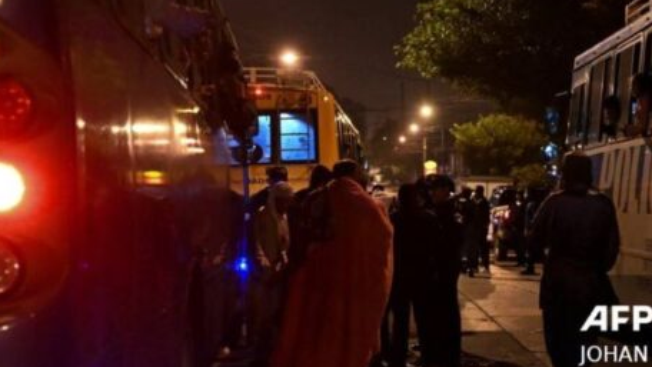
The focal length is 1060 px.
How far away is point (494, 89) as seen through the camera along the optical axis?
25.9 m

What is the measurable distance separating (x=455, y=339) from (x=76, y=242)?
6152mm

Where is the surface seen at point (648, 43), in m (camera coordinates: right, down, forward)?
(3.03, -1.31, 9.68)

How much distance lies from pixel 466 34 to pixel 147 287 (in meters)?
21.1

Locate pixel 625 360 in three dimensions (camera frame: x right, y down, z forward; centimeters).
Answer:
(282, 167, 986)

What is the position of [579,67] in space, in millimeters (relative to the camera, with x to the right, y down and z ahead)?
(3143, -1432, 12881)

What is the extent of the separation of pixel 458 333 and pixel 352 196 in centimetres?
165

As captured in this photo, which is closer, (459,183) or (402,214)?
(402,214)

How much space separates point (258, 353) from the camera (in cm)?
1040

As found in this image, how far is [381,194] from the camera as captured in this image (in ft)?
42.3

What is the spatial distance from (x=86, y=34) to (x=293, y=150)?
49.9ft

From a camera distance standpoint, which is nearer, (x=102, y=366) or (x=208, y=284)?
(x=102, y=366)

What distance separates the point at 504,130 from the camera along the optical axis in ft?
175

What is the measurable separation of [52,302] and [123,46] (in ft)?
4.11

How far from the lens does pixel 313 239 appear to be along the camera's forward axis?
318 inches

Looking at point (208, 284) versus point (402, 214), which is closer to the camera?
point (208, 284)

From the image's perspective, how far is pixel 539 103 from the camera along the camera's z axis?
1002 inches

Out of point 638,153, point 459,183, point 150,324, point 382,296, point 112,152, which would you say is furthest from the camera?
point 459,183

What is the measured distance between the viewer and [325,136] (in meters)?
18.6

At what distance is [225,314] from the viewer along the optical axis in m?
7.66

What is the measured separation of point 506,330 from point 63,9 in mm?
9721

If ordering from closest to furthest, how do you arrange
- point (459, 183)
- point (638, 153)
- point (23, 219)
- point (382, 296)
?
point (23, 219)
point (382, 296)
point (638, 153)
point (459, 183)

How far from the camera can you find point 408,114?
7542 cm
